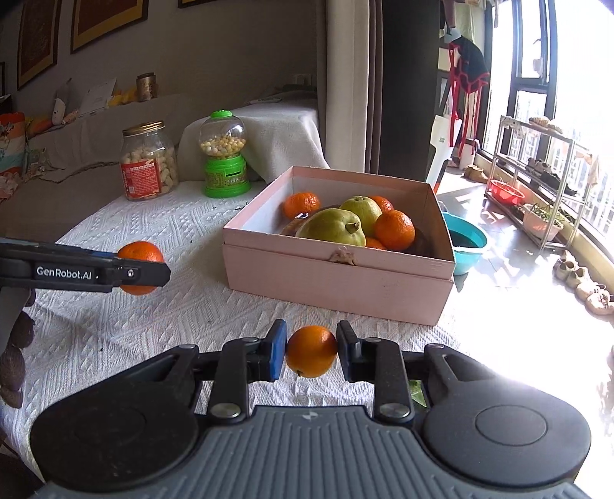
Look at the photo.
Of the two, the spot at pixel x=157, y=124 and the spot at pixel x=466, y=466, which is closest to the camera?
the spot at pixel x=466, y=466
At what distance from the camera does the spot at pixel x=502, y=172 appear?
roughly 228.3cm
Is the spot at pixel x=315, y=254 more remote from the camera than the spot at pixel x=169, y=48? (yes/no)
no
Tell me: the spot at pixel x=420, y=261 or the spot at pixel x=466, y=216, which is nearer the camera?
the spot at pixel x=420, y=261
